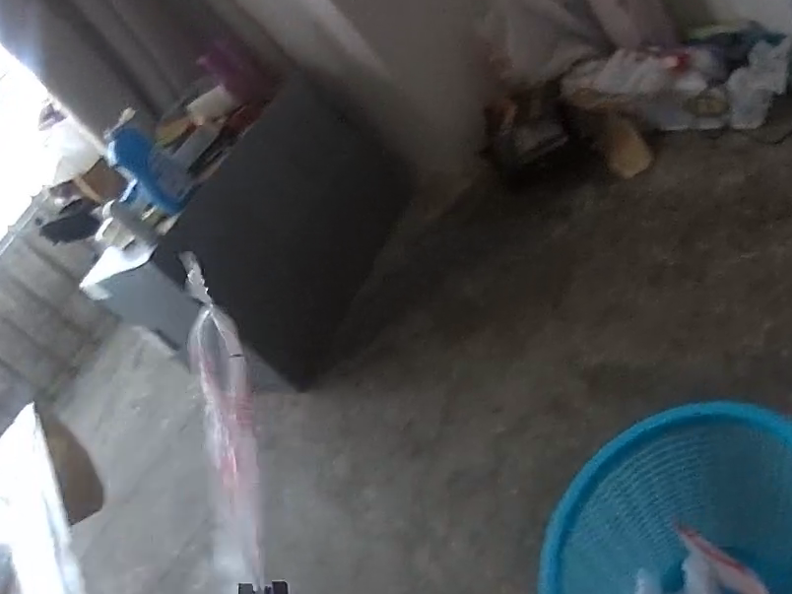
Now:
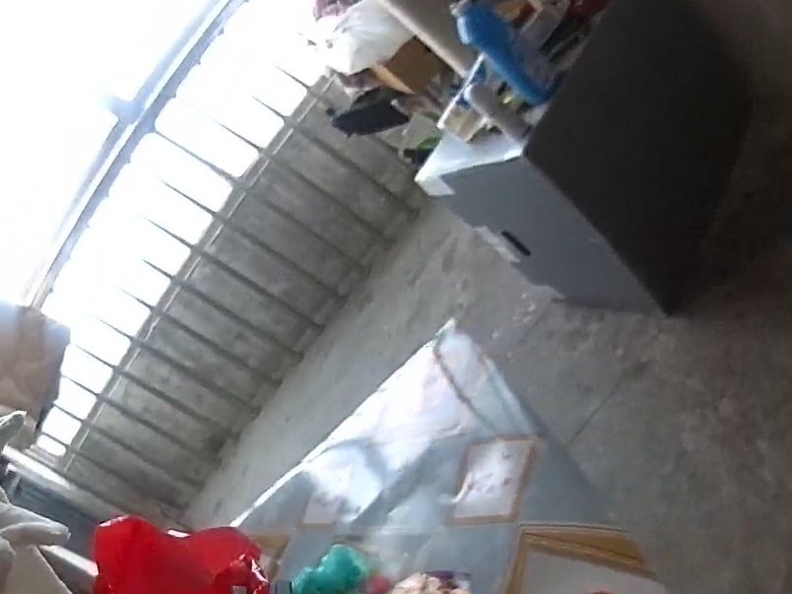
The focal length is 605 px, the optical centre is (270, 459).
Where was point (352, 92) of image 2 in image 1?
[60, 202]
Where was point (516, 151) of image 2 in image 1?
[145, 257]
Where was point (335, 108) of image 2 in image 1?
[44, 218]
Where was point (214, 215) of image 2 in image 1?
out of view
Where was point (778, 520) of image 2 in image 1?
[379, 554]
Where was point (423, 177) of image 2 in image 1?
[87, 284]
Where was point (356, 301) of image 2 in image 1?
[62, 400]
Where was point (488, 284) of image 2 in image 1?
[164, 378]
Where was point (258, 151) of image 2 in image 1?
out of view
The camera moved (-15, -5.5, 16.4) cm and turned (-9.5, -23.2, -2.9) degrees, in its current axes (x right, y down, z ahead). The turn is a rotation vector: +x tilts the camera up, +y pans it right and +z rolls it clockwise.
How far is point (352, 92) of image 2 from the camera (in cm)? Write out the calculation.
Same point in image 1: (60, 202)
Lens distortion: too large to triangulate
Depth by eye ≈ 147.3 cm
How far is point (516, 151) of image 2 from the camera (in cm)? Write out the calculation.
Same point in image 1: (145, 257)
Lens distortion: too large to triangulate
Depth by eye ≈ 70.7 cm
